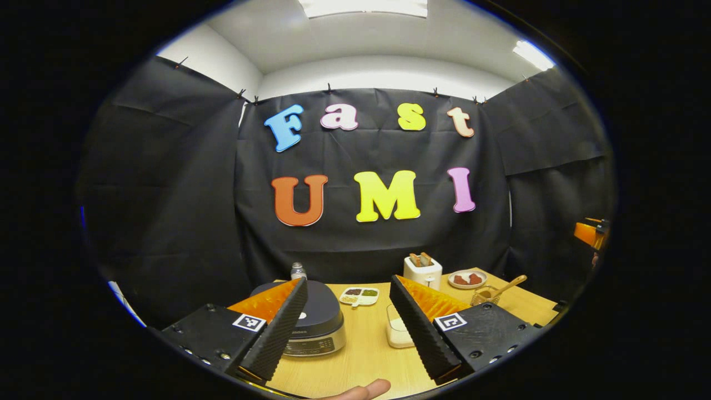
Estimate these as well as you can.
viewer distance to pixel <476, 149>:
34.2in.
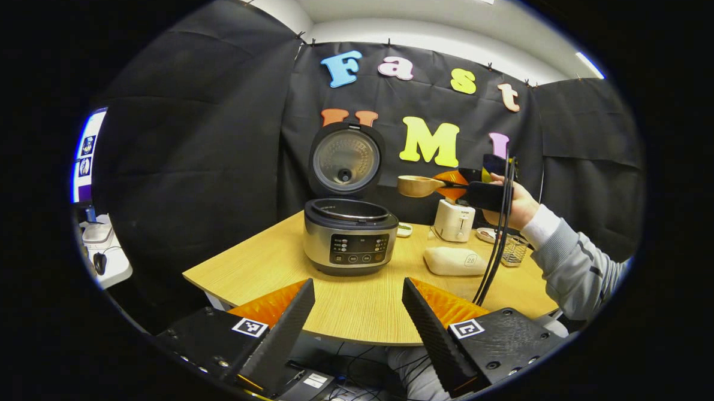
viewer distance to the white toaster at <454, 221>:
25.9in.
